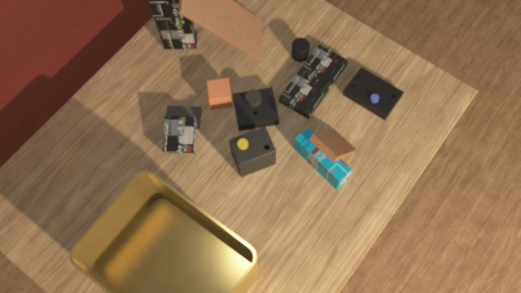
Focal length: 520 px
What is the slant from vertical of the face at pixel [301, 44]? 90 degrees.
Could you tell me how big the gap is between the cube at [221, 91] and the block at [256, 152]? 0.10 metres.
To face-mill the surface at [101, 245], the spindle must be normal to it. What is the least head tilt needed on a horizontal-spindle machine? 0 degrees.
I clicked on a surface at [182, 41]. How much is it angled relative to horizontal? 90 degrees.
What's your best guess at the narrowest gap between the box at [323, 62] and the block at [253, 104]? 0.01 metres.
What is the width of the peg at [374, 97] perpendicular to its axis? 0.02 metres.
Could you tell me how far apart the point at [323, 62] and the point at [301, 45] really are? 0.06 metres.
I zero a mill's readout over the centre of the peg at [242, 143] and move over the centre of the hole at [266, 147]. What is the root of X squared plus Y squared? 0.05 metres.
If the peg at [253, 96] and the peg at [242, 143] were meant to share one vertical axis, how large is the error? 0.12 metres.
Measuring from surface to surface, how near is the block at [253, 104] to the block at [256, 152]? 0.03 metres.
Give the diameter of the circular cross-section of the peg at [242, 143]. 0.02 metres.
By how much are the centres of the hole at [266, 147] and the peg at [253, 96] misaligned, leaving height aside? 0.13 metres.
